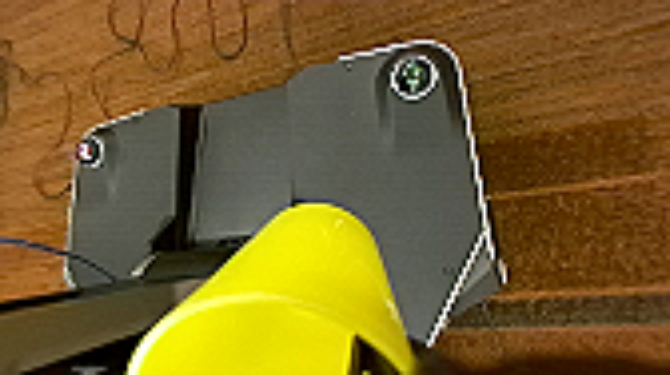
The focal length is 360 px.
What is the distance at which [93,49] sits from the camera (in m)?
1.019

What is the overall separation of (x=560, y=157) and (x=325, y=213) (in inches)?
22.80

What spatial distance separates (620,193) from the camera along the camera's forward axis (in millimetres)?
575

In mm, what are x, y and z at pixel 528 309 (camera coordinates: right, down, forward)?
(328, 206, 607)

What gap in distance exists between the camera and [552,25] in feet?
2.051

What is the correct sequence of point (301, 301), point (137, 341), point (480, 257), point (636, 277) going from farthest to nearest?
1. point (636, 277)
2. point (480, 257)
3. point (137, 341)
4. point (301, 301)

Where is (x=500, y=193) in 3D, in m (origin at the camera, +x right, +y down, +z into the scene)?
(0.292, 0.010, 0.633)

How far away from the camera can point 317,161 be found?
1.532 ft

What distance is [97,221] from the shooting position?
0.589m

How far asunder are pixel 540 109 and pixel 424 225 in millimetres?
377

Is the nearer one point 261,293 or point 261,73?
point 261,293

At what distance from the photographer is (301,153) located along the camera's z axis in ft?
1.567

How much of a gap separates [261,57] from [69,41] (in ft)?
2.183

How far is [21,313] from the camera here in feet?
0.682

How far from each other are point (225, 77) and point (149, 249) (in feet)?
1.569

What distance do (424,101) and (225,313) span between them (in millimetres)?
374

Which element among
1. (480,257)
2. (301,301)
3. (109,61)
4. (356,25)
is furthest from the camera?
(109,61)

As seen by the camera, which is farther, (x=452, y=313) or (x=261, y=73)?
(x=261, y=73)

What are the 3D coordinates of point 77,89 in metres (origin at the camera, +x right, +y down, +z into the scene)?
(-0.736, -0.281, 1.031)

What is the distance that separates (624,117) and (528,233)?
23.8cm

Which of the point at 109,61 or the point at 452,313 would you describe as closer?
the point at 452,313

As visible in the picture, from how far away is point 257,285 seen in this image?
3.88 inches

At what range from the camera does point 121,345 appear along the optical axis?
24.6 cm
